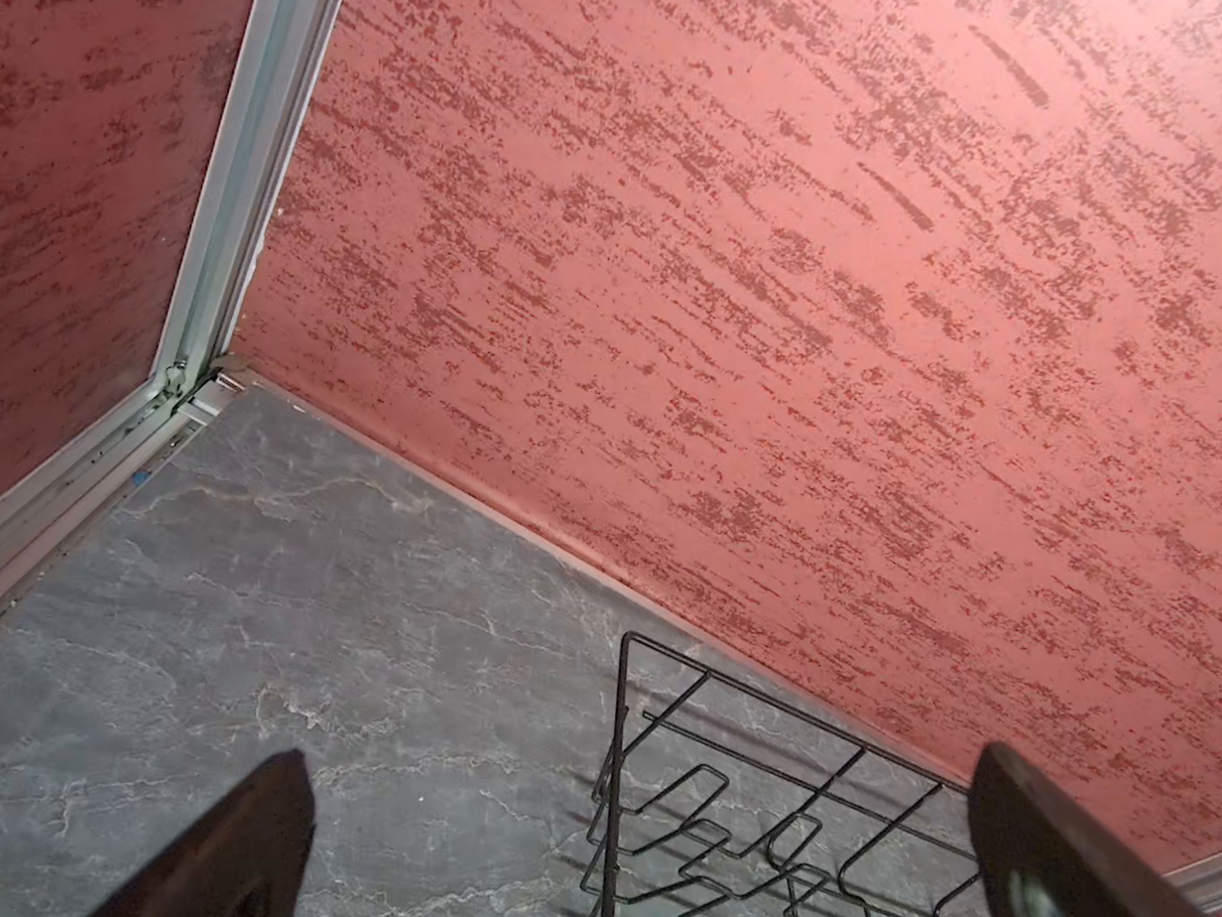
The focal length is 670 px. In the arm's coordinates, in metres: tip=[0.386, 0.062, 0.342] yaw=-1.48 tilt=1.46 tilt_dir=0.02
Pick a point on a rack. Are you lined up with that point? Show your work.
Rack: pixel (615, 791)
Where the gripper would land if it went straight down: below the picture
Offset right in the picture ≈ 0.132 m
Offset up in the picture ≈ 0.129 m
Picture right, in the arm's axes = (cos(yaw), sin(yaw)) = (cos(-1.48), sin(-1.48)) = (0.091, -0.996)
Picture up, in the arm's axes = (-sin(yaw), cos(yaw)) = (0.996, 0.091)
Move = offset right * picture right + offset up * picture up = 0.132 * (0.091, -0.996) + 0.129 * (0.996, 0.091) = (0.140, -0.120) m
New position = tip + move = (0.386, 0.062) + (0.140, -0.120) = (0.526, -0.058) m
Distance to move = sqrt(0.140^2 + (-0.120)^2) = 0.184 m
Lined up (within 0.02 m)? 0.184 >= 0.02, so no
